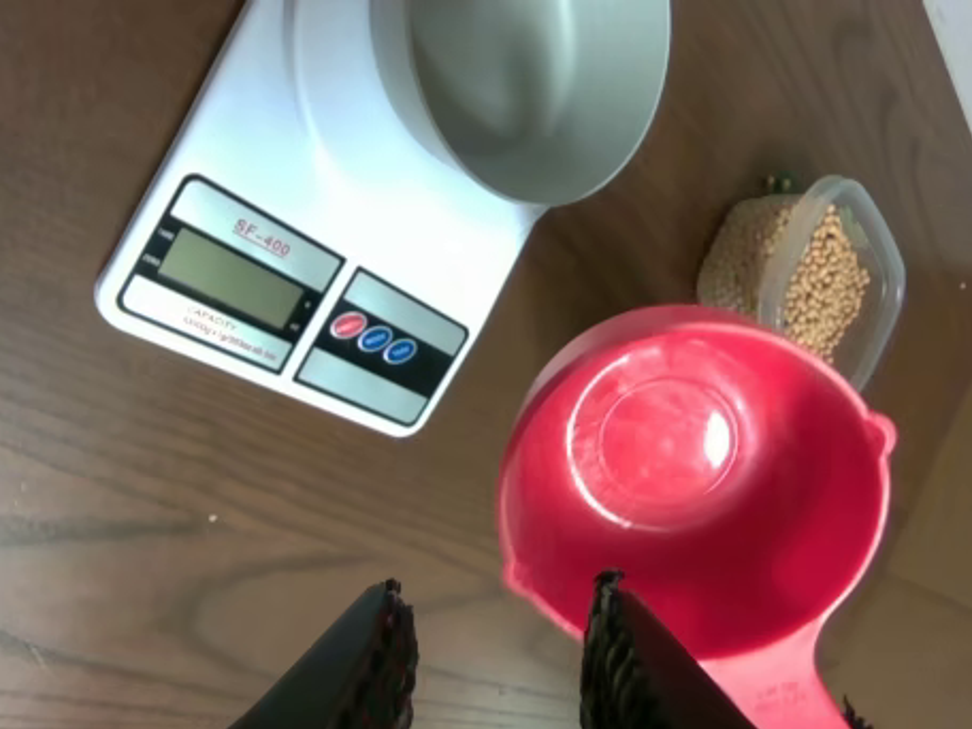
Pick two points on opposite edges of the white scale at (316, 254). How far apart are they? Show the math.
Actual size ~ 15.0 cm
Edges: (179, 133), (493, 300)
Size in pixels = sqrt((493 - 179)**2 + (300 - 133)**2) = 356 px
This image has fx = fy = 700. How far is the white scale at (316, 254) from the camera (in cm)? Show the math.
Depth = focal length * actual size / size in pixels = 700 * 15.0 / 356 = 29.5 cm
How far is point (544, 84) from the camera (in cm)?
29.5
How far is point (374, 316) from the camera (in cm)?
30.0
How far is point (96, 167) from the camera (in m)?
0.240
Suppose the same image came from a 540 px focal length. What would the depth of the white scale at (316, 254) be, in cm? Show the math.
Depth = focal length * actual size / size in pixels = 540 * 15.0 / 356 = 22.8 cm
